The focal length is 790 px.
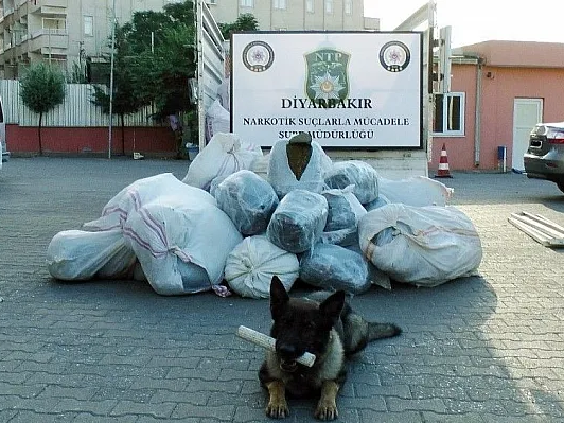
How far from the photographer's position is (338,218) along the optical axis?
675cm

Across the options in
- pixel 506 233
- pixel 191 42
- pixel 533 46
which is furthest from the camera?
pixel 191 42

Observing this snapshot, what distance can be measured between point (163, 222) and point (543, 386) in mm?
3201

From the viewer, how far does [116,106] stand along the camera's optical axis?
35.6m

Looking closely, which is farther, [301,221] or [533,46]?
[533,46]

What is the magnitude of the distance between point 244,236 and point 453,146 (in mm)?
18546

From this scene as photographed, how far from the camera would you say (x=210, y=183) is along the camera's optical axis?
793cm

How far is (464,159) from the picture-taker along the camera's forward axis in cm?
2443

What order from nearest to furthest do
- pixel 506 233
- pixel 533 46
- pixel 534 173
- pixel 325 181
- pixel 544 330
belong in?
pixel 544 330 → pixel 325 181 → pixel 506 233 → pixel 534 173 → pixel 533 46

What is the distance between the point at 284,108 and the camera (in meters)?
10.7

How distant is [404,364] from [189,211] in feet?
8.22

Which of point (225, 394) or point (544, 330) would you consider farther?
point (544, 330)

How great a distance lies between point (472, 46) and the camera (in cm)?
2454

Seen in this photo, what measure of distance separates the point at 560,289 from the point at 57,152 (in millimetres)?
31923

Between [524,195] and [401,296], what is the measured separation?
9693 millimetres

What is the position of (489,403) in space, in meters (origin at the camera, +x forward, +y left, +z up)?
(3.93, -1.04, -0.96)

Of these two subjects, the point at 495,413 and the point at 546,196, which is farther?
the point at 546,196

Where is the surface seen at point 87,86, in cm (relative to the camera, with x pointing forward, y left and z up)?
(3676, 906, 583)

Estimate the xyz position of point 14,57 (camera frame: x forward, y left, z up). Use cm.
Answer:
(6367, 2155, 1238)

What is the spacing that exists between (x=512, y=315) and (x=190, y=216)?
261 cm

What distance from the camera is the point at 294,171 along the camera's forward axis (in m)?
6.99

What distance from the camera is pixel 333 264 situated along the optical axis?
6213 mm

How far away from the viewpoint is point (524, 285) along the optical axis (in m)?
6.79
